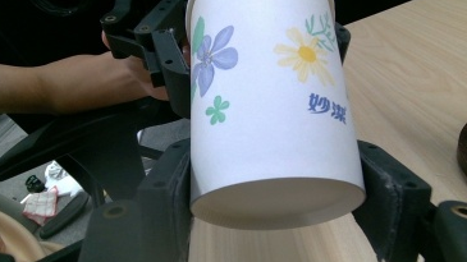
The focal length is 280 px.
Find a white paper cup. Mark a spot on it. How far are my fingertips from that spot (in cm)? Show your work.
Where the fingertips would meet: at (268, 157), depth ≈ 11.2 cm
White paper cup: at (278, 180), depth ≈ 6.3 cm
Ahead = object depth − fingertip depth = 6.3 − 11.2 = -4.9 cm
Right of the fingertips ≈ -0.2 cm
Down from the fingertips ≈ 0.2 cm
Straight-line distance = √(ahead² + right² + down²) = √((-4.9)² + (-0.2)² + 0.2²) = 4.9 cm
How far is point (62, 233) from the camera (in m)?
1.276
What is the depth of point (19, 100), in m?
0.359
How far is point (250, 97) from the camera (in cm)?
6.8
